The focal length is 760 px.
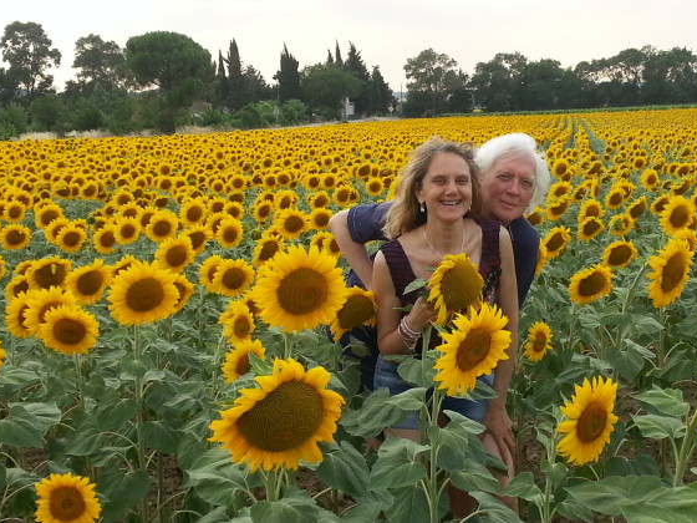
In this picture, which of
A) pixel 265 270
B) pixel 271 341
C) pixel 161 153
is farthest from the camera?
pixel 161 153

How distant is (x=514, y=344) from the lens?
10.8 ft

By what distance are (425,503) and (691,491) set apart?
1.01 meters

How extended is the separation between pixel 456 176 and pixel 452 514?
1405mm

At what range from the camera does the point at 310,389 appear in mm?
1836

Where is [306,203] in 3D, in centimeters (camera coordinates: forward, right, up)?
(906, -46, 68)

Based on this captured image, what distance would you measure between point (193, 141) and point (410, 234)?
21.4m

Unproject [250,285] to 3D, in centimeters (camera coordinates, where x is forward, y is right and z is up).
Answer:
(436, -53, -13)

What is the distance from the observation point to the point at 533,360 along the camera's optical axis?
3.61 meters

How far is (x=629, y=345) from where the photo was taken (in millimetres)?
3346

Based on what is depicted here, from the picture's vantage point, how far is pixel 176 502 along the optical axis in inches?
154

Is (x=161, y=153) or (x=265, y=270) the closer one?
(x=265, y=270)

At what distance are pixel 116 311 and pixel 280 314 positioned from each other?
1098 millimetres

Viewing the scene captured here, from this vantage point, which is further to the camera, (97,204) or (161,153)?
(161,153)

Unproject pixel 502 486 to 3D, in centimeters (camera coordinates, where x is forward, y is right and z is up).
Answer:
(311, 64, -94)

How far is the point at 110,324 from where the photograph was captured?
4530mm

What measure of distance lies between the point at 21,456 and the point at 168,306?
0.93 m

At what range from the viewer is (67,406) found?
4120 millimetres

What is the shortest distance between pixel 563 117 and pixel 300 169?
34.7 m

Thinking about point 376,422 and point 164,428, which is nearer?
point 376,422

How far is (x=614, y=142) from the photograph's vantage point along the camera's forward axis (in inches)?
619

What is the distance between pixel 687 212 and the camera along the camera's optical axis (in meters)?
4.63

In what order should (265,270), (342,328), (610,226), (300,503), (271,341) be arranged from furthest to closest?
(610,226)
(271,341)
(342,328)
(265,270)
(300,503)
